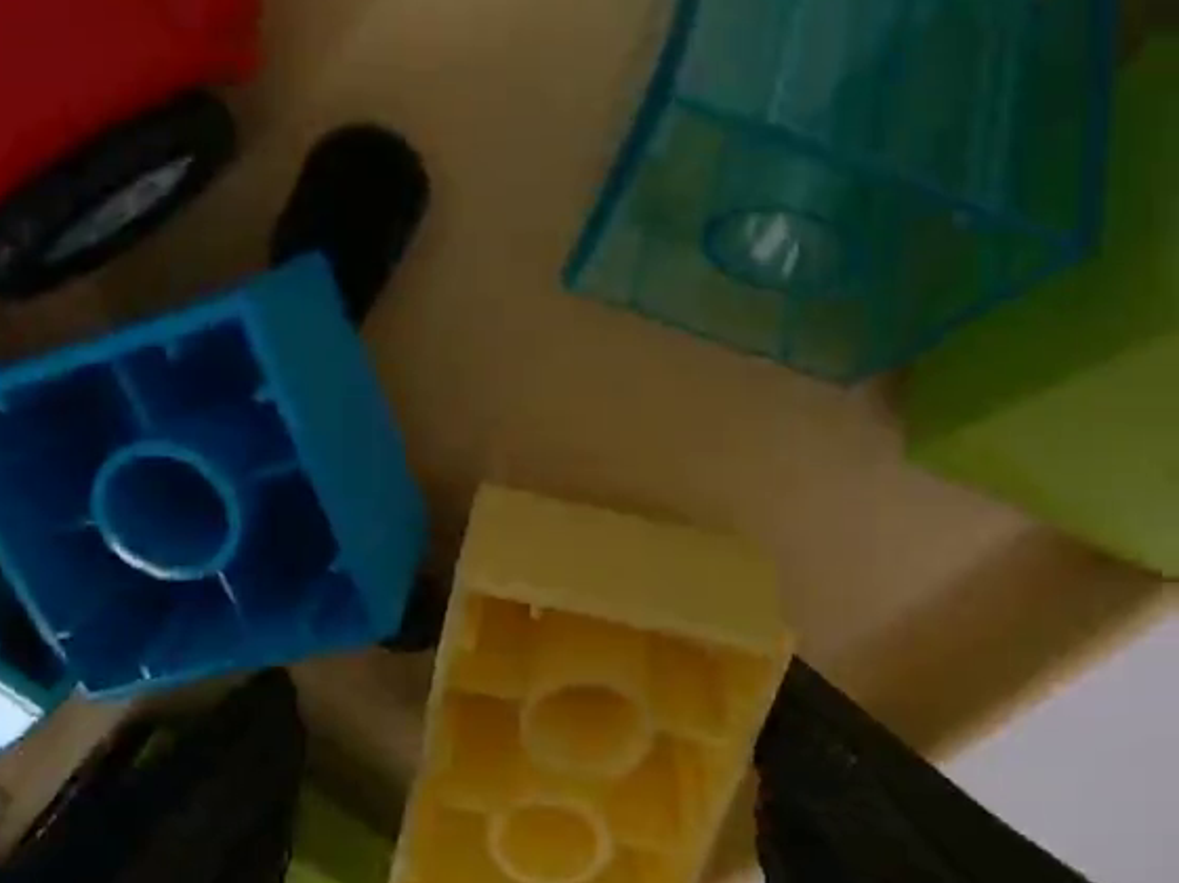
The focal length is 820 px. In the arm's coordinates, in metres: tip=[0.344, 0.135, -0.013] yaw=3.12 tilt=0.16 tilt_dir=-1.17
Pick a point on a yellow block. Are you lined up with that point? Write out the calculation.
Yellow block: at (560, 736)
Spot straight below the gripper: (528, 703)
Error right in the image: about 0.004 m
Error up in the image: about 0.007 m (measured parallel to the ground, though from here the point appears below the landing spot)
Image right, in the arm's axes = (cos(yaw), sin(yaw)) = (cos(3.12), sin(3.12)) = (-1.000, 0.022)
Image up, in the arm's axes = (-sin(yaw), cos(yaw)) = (-0.022, -1.000)
Move = error right * image right + error up * image up = 0.004 * (-1.000, 0.022) + 0.007 * (-0.022, -1.000) = (-0.004, -0.007) m
Target = tip + move = (0.344, 0.135) + (-0.004, -0.007) = (0.340, 0.128) m
Length of the move = sqrt((-0.004)^2 + (-0.007)^2) = 0.008 m
Lined up (within 0.02 m)? 0.008 < 0.02, so yes
